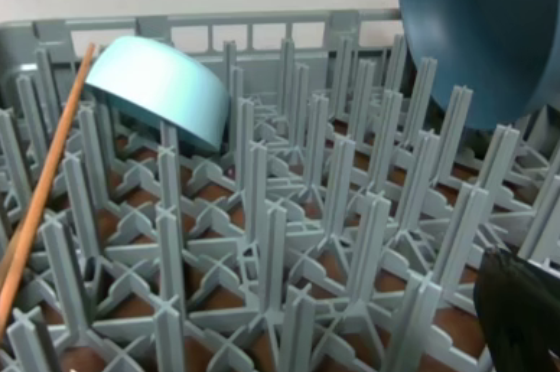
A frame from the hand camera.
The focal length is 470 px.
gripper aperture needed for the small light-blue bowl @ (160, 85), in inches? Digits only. 2.3
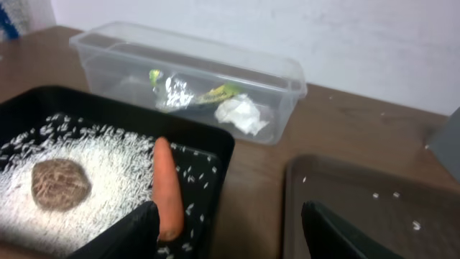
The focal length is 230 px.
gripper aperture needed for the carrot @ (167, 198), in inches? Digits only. 1.0
